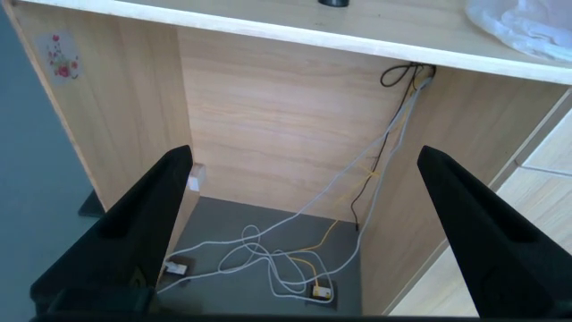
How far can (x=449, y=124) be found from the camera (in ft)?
2.24

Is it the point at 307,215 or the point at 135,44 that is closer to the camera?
the point at 135,44

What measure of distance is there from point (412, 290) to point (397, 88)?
22.29 inches

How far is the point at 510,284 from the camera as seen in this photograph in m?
0.08

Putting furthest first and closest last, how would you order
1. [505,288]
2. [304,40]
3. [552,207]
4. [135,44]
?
[135,44] > [552,207] > [304,40] > [505,288]

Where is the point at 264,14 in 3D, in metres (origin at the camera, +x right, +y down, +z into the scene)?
(-0.031, -0.202, 0.393)

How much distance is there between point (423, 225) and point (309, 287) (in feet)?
1.78

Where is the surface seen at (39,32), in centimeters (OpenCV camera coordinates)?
(-39.5, -21.4, 47.0)

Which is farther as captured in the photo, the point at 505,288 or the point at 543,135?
the point at 543,135

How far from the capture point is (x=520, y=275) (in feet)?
0.25

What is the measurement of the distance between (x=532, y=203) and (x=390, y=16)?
0.40 meters

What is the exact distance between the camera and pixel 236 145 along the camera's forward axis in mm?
1110

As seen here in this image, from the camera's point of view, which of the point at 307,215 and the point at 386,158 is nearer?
the point at 386,158

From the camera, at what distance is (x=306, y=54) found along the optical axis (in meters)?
0.86

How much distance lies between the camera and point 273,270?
1.13 meters

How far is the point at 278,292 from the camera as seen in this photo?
1085 mm

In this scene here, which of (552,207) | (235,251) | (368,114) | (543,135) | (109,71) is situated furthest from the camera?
(235,251)

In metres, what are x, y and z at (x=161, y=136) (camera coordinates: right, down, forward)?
(-0.380, -0.092, 0.888)

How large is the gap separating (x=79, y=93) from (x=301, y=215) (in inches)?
36.74

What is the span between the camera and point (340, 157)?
109.4 cm

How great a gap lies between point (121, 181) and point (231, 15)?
21.91 inches

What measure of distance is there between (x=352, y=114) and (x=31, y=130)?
1.45 m

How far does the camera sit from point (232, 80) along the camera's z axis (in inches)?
37.00
